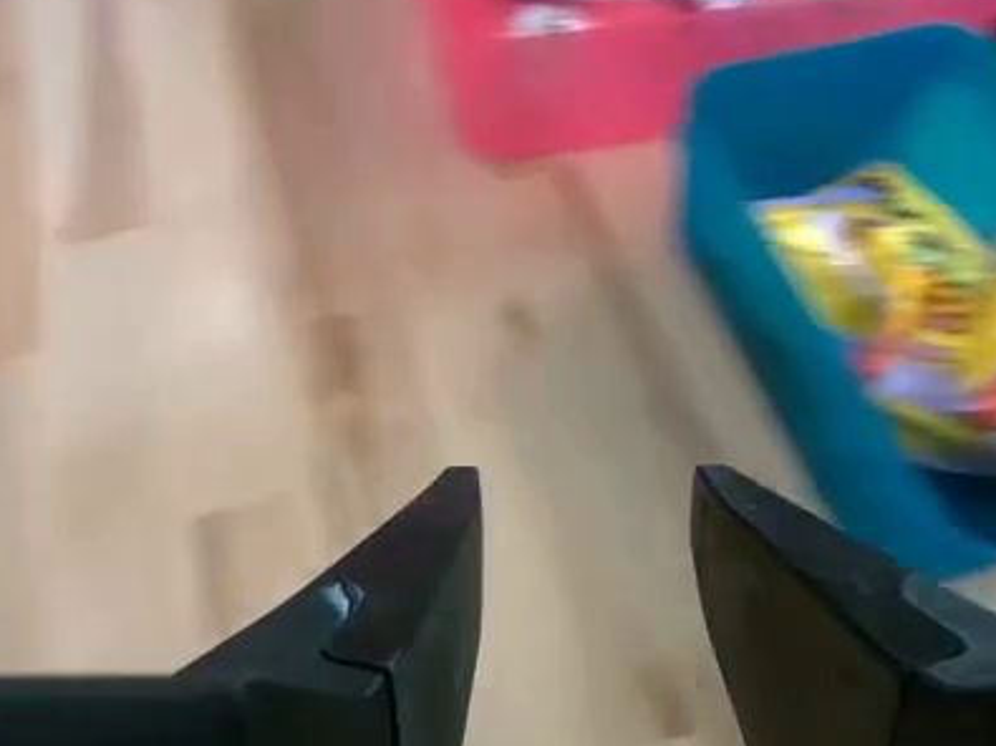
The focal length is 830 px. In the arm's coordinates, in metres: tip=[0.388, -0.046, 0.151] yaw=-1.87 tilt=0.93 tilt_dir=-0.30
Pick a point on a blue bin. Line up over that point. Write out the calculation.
Blue bin: pixel (777, 371)
Going straight down, the gripper lands at: (565, 725)
Gap right in the picture ≈ 0.071 m
Gap up in the picture ≈ 0.106 m
Picture right, in the arm's axes = (cos(yaw), sin(yaw)) = (cos(-1.87), sin(-1.87)) = (-0.295, -0.956)
Picture up, in the arm's axes = (-sin(yaw), cos(yaw)) = (0.956, -0.295)
Move = gap right × picture right + gap up × picture up = 0.071 × (-0.295, -0.956) + 0.106 × (0.956, -0.295) = (0.080, -0.099) m
Target = tip + move = (0.388, -0.046) + (0.080, -0.099) = (0.468, -0.145) m
Distance to move = √(0.080² + (-0.099)²) = 0.127 m
Lined up before moving (within 0.02 m)? 0.127 ≥ 0.02, so no
